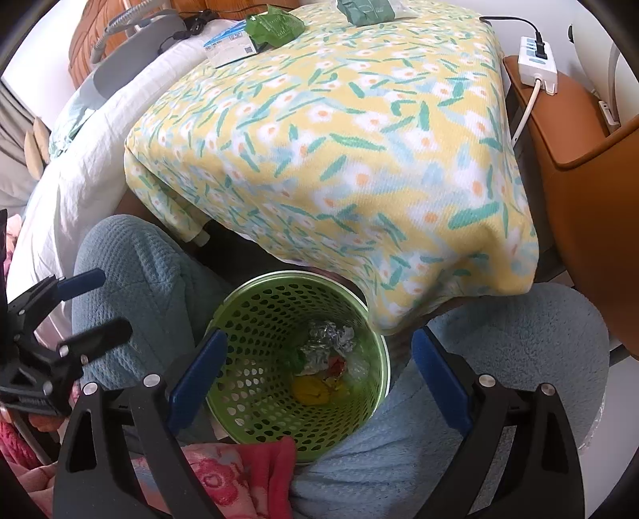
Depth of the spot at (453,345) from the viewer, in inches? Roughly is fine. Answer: 5 inches
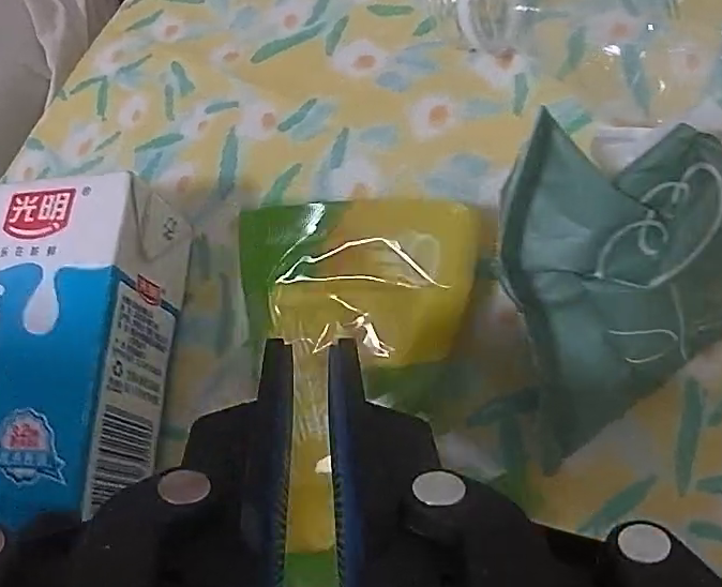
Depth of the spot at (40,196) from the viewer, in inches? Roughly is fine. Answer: 7 inches
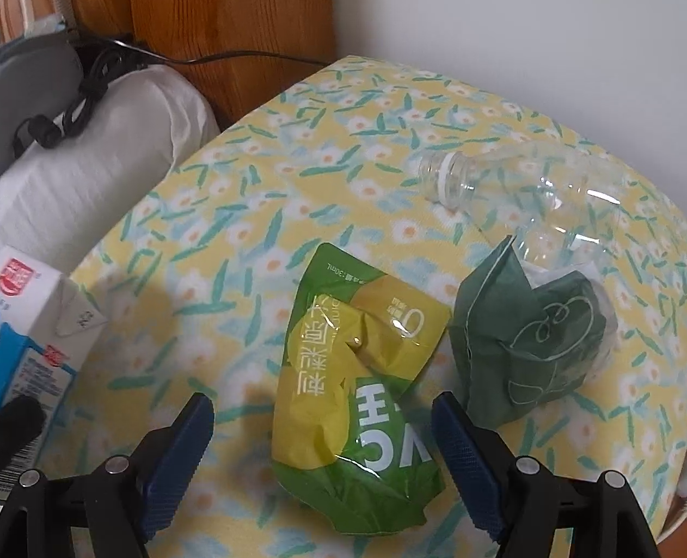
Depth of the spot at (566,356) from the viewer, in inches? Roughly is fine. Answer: 4 inches
